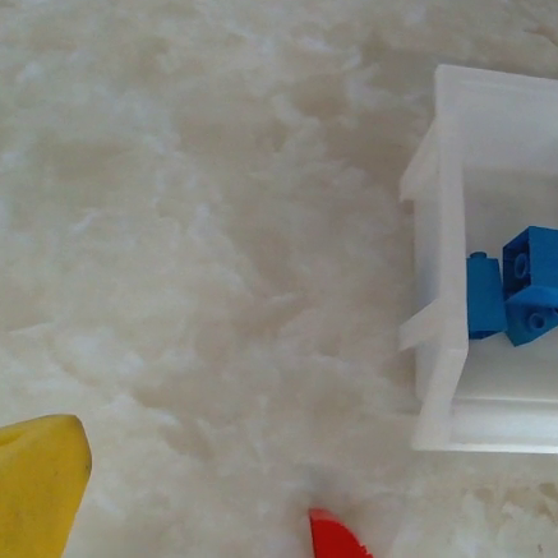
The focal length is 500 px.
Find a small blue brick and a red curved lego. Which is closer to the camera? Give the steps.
Small blue brick: at (485, 298), depth ≈ 25.8 cm
Red curved lego: at (337, 544), depth ≈ 21.7 cm
Compare the depths: 21.7 < 25.8
Closer to the camera: red curved lego
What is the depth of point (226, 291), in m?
0.277
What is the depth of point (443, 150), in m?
0.232
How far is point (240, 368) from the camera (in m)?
0.266
